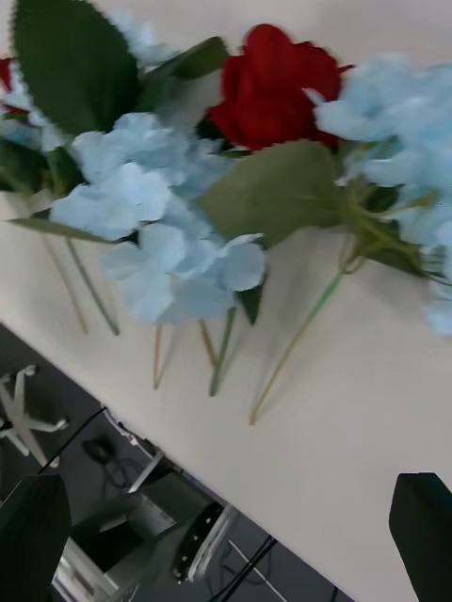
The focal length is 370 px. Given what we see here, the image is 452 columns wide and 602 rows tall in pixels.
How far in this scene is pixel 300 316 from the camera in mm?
307

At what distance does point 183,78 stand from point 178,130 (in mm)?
41

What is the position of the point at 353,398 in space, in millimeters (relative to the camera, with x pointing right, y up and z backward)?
(107, -78, -298)

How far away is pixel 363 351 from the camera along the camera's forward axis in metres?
0.283

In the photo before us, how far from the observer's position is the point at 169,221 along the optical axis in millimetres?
239

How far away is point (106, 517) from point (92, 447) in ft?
5.448

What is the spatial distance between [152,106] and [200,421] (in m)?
0.315

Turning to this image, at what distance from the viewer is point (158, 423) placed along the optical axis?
457mm

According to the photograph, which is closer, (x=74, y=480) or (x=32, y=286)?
(x=32, y=286)

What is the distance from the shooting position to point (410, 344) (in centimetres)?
26.2

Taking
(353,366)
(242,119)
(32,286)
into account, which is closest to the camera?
(242,119)

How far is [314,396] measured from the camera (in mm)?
318

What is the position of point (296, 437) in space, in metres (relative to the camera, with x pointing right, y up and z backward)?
(0.069, -0.125, -0.341)

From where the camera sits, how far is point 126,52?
0.903ft

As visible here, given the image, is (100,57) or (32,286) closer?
(100,57)

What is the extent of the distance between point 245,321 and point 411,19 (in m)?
0.240

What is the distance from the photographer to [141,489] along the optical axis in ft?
2.143

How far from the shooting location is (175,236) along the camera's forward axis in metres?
0.237

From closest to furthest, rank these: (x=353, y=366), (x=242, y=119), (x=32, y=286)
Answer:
(x=242, y=119), (x=353, y=366), (x=32, y=286)

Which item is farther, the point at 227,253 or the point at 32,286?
the point at 32,286

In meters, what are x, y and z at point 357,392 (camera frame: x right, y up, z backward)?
(0.109, -0.072, -0.295)

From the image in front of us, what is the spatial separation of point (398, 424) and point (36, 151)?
1.367ft

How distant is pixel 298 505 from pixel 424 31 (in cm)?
38.9
